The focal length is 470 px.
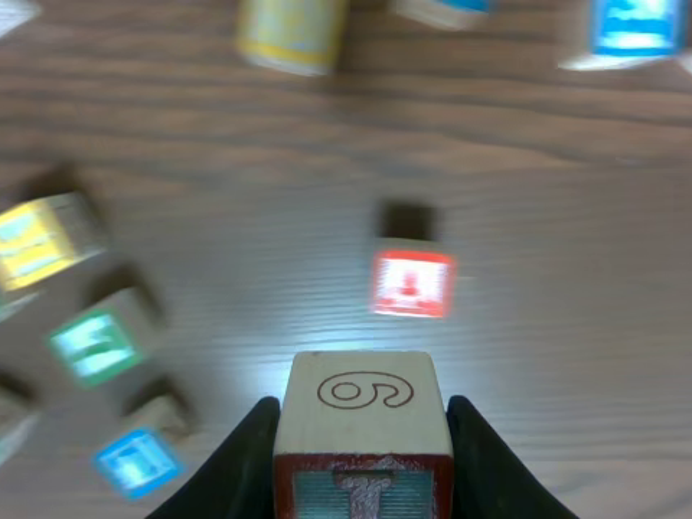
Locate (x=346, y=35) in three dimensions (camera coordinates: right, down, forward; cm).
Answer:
(0.0, -10.1, 21.0)

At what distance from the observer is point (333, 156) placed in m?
0.222

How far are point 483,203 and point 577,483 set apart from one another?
0.175 m

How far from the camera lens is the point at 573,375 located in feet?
0.824

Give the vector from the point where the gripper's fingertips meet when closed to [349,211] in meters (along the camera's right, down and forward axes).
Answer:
(0.001, -0.057, 0.133)

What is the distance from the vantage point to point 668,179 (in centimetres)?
22.8

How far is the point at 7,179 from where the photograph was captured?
0.723 ft

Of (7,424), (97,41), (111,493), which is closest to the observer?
(97,41)

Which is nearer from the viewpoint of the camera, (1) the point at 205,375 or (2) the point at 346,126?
(2) the point at 346,126

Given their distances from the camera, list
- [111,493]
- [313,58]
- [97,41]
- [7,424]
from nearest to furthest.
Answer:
1. [313,58]
2. [97,41]
3. [7,424]
4. [111,493]

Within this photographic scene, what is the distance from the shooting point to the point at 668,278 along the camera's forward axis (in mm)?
240

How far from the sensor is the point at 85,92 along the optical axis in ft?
0.698

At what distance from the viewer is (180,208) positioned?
225mm

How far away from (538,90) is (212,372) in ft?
0.700

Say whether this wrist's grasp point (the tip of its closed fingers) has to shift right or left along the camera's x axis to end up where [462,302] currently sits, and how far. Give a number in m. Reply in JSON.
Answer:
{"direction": "right", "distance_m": 0.059}

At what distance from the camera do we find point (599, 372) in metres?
0.251

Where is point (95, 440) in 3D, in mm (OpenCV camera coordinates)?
(-135, 97, 252)

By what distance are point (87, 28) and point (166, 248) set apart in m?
0.103

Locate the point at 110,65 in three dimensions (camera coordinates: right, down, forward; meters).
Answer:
(-0.106, -0.087, 0.210)

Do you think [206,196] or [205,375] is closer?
[206,196]

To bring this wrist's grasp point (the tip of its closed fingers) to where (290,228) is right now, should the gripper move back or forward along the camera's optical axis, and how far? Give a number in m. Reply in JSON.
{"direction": "forward", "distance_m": 0.134}

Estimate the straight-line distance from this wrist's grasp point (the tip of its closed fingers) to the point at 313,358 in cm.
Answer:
1.6

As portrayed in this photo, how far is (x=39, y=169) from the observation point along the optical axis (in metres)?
0.220

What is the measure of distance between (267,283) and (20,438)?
0.155 meters

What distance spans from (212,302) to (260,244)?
0.039m

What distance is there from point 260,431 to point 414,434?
0.087 ft

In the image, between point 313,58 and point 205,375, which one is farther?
point 205,375
